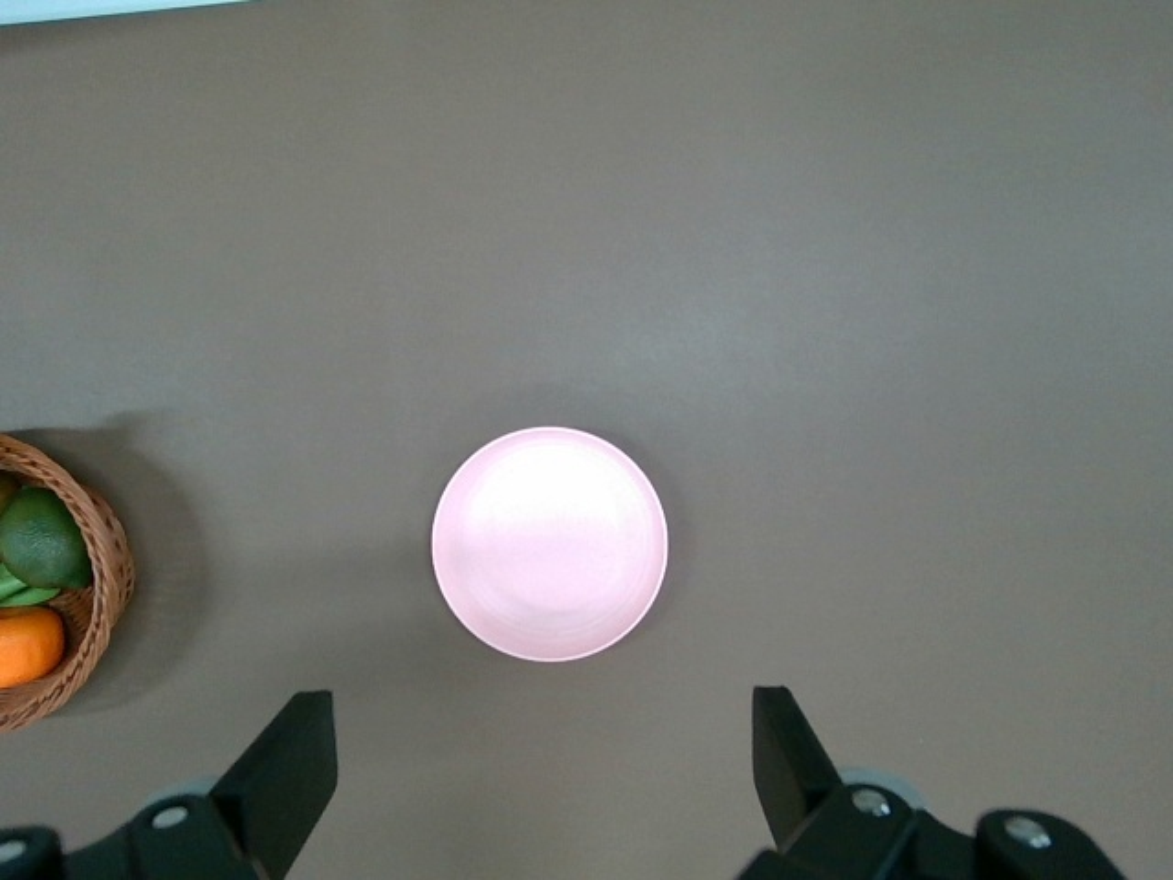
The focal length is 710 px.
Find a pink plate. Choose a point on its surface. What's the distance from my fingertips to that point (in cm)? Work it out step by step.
Where the fingertips would meet: pixel (544, 701), depth ≈ 16.4 cm
Pink plate: pixel (552, 541), depth ≈ 60.9 cm
Ahead = object depth - fingertip depth = 60.9 - 16.4 = 44.5 cm
Right of the fingertips ≈ -2.2 cm
Down from the fingertips ≈ 2.5 cm
Distance = √(ahead² + right² + down²) = √(44.5² + (-2.2)² + 2.5²) = 44.6 cm
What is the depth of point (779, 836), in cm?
12.5
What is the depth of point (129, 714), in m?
0.624
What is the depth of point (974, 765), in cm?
61.7
